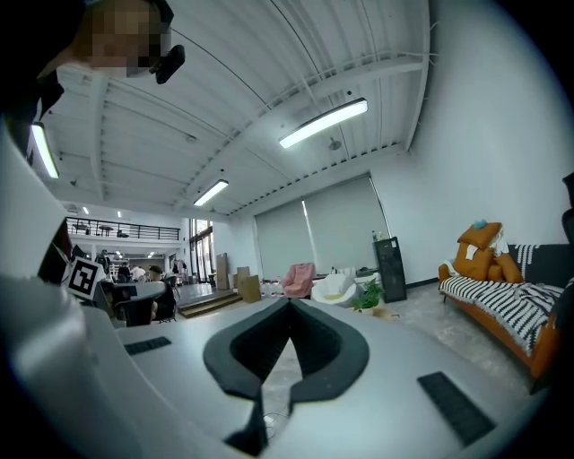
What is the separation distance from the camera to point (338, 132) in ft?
6.325

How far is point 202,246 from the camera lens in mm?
5896

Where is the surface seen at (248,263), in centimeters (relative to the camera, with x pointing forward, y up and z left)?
(407.6, -98.9, 123.6)

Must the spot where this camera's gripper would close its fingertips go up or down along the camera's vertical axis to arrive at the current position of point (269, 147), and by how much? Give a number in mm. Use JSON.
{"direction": "up", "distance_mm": 1478}

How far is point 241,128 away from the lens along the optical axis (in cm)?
159.6

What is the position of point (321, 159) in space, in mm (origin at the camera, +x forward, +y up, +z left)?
(2617, 1519, -689)

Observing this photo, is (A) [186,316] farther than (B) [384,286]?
Yes

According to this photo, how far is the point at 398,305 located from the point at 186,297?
528.1 centimetres

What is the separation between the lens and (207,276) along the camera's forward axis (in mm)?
5730

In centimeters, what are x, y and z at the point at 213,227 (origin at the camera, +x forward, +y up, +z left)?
(522.6, 17.2, 314.4)

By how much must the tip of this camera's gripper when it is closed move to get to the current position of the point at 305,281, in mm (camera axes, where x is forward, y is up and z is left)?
(2572, -965, -349)

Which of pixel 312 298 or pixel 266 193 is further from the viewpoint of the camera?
pixel 266 193

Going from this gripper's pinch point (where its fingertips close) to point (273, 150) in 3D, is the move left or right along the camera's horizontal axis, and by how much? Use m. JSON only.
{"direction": "left", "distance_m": 0.264}

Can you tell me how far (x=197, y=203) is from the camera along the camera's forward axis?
8.780 ft

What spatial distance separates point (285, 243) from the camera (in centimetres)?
369.6

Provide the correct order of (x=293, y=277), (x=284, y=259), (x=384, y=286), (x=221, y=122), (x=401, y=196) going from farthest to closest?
(x=284, y=259) > (x=293, y=277) > (x=401, y=196) > (x=384, y=286) > (x=221, y=122)

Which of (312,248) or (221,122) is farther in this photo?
(312,248)

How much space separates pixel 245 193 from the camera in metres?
3.445

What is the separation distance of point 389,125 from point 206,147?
3137 mm

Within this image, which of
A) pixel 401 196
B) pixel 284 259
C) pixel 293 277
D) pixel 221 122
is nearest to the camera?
pixel 221 122

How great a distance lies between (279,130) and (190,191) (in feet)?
7.206

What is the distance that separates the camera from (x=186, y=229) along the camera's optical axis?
19.484 ft

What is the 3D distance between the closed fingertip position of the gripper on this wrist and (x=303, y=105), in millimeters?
1899

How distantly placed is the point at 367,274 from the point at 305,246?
1573mm

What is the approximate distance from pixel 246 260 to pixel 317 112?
13.366 ft

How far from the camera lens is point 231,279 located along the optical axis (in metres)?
4.344

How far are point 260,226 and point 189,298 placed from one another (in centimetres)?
310.3
